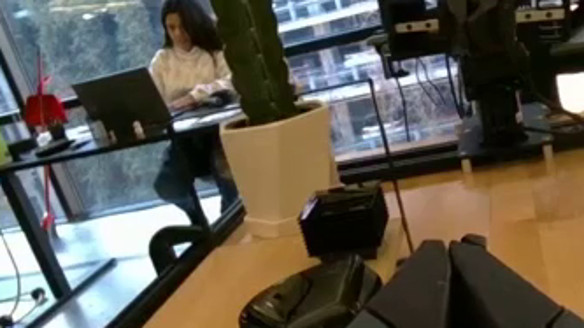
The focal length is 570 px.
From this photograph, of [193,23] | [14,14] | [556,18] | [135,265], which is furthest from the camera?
[14,14]

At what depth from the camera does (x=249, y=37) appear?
2.155 ft

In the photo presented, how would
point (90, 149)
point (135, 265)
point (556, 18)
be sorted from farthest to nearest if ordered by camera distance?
point (135, 265), point (90, 149), point (556, 18)

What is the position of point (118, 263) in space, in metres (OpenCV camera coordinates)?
(-0.913, 0.542, 3.279)

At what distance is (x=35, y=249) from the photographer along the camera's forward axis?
3020 millimetres

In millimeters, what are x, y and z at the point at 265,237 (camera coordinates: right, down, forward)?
(-29, 90, 709)

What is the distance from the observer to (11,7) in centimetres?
374.5

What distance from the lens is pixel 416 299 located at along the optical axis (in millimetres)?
76

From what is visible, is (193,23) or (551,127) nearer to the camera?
(551,127)

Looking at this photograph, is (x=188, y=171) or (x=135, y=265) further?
(x=135, y=265)

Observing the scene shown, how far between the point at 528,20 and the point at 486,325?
1084mm

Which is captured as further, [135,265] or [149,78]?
[135,265]

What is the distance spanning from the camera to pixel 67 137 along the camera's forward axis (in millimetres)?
2581

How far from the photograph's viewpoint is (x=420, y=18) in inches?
23.13

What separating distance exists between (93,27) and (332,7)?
1430 millimetres

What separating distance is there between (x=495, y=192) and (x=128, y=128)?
6.400ft

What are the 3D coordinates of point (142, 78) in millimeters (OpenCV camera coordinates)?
(-561, -332, 2340)

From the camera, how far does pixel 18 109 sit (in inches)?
153.25

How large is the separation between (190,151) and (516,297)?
2.701 metres

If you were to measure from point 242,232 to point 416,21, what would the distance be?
34.7 centimetres

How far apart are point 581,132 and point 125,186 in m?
3.450

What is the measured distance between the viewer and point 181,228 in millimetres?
741

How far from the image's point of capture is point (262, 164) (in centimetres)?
66.7
